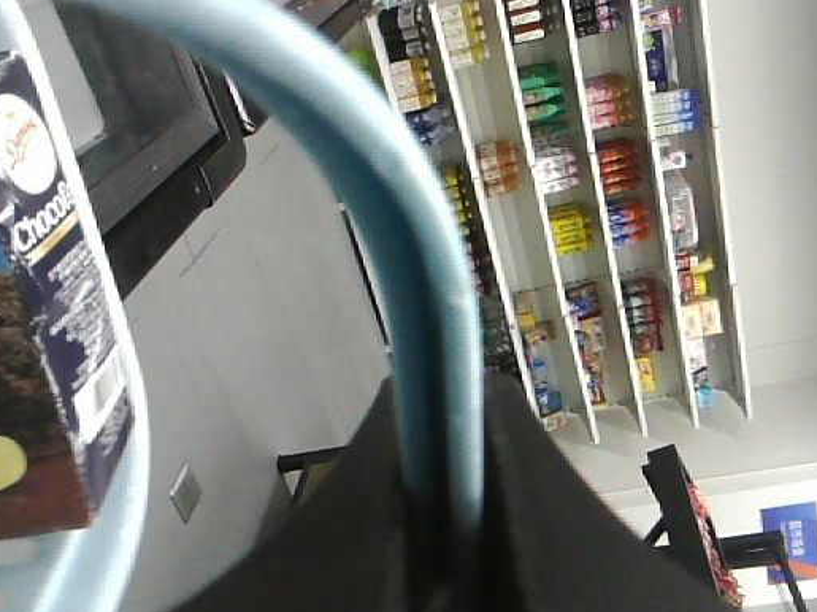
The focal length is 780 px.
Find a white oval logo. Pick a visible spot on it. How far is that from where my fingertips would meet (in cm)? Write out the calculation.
Where the fingertips would meet: pixel (454, 427), depth ~ 12.0 cm
White oval logo: pixel (24, 151), depth ~ 21.7 cm
Forward = object depth - fingertip depth = 21.7 - 12.0 = 9.7 cm
Right of the fingertips ~ -11.8 cm
Down from the fingertips ~ -5.2 cm
Distance = sqrt(forward**2 + right**2 + down**2) = sqrt(9.7**2 + (-11.8)**2 + (-5.2)**2) = 16.1 cm
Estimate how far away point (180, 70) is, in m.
0.694
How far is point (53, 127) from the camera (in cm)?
23.3
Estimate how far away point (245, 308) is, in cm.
272.6
